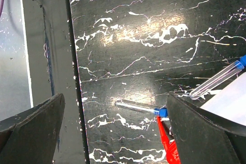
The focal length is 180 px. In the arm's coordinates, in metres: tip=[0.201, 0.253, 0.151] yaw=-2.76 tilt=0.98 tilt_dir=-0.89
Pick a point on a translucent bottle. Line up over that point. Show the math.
Translucent bottle: at (242, 100)
Going straight down, the gripper lands at: (152, 90)
Gap right in the image ~ 0.109 m
Gap up in the image ~ -0.008 m
Image right, in the arm's axes = (cos(yaw), sin(yaw)) = (cos(-2.76), sin(-2.76)) = (-0.928, -0.372)
Image up, in the arm's axes = (-sin(yaw), cos(yaw)) = (0.372, -0.928)
Move = gap right * image right + gap up * image up = 0.109 * (-0.928, -0.372) + (-0.008) * (0.372, -0.928) = (-0.104, -0.033) m
Target = tip + move = (0.201, 0.253) + (-0.104, -0.033) = (0.097, 0.220) m
Length of the move = sqrt((-0.104)**2 + (-0.033)**2) = 0.109 m
Lined up before the move (within 0.02 m)? 0.109 >= 0.02, so no
